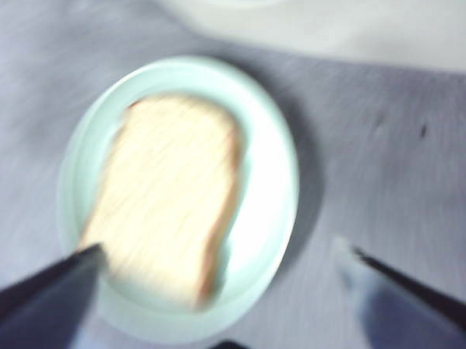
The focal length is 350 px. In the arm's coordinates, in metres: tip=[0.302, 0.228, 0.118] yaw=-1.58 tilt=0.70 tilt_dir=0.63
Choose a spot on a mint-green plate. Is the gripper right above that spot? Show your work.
Mint-green plate: pixel (255, 242)
Going straight down, the gripper lands at: (298, 249)
Gap right in the picture ≈ -0.029 m
Gap up in the picture ≈ 0.004 m
Picture right, in the arm's axes = (cos(yaw), sin(yaw)) = (cos(-1.58), sin(-1.58)) = (-0.009, -1.000)
Picture up, in the arm's axes = (-sin(yaw), cos(yaw)) = (1.000, -0.009)
Move = gap right × picture right + gap up × picture up = -0.029 × (-0.009, -1.000) + 0.004 × (1.000, -0.009) = (0.004, 0.029) m
New position = tip + move = (0.302, 0.228) + (0.004, 0.029) = (0.306, 0.257) m
Distance to move = √(0.004² + 0.029²) = 0.029 m
Lined up (within 0.02 m)? 0.029 ≥ 0.02, so no
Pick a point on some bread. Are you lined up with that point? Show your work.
Bread: pixel (160, 217)
Going straight down, the gripper lands at: (298, 249)
Gap right in the picture ≈ -0.096 m
Gap up in the picture ≈ 0.021 m
Picture right, in the arm's axes = (cos(yaw), sin(yaw)) = (cos(-1.58), sin(-1.58)) = (-0.009, -1.000)
Picture up, in the arm's axes = (-sin(yaw), cos(yaw)) = (1.000, -0.009)
Move = gap right × picture right + gap up × picture up = -0.096 × (-0.009, -1.000) + 0.021 × (1.000, -0.009) = (0.022, 0.096) m
New position = tip + move = (0.302, 0.228) + (0.022, 0.096) = (0.324, 0.324) m
Distance to move = √(0.022² + 0.096²) = 0.098 m
Lined up (within 0.02 m)? 0.098 ≥ 0.02, so no
